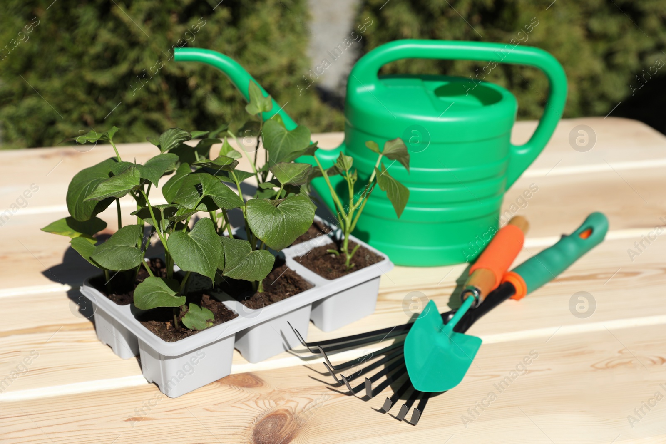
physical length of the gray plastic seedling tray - 9.8 inches.
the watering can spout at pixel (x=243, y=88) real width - 1.0 inches.
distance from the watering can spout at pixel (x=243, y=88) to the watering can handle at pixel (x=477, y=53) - 9.3 inches.
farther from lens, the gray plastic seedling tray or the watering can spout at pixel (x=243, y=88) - The watering can spout.
